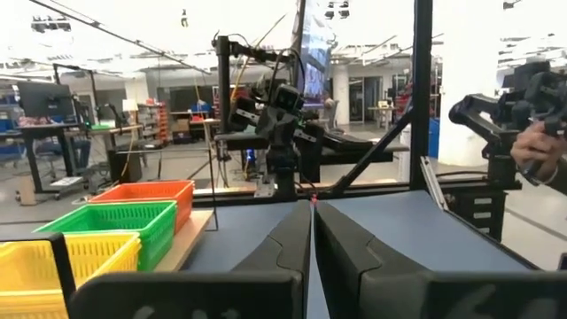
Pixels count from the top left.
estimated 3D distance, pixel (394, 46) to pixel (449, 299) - 4.3 metres
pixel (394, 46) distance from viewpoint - 3.8 metres
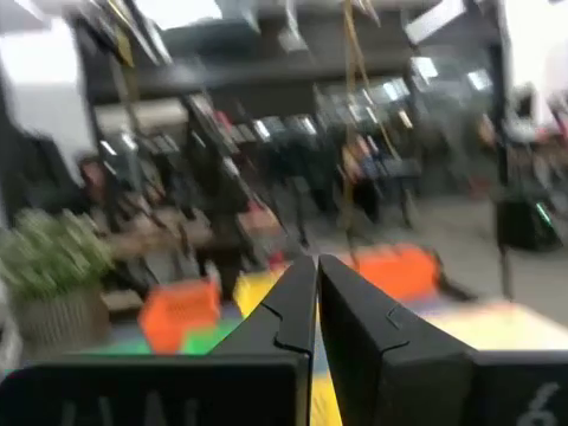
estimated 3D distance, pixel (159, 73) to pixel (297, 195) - 2.1 metres
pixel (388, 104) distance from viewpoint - 4.8 metres
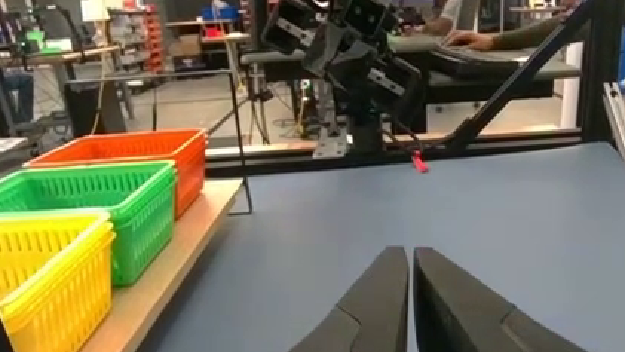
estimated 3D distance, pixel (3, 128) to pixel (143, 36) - 1.2 metres
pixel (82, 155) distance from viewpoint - 0.6 metres
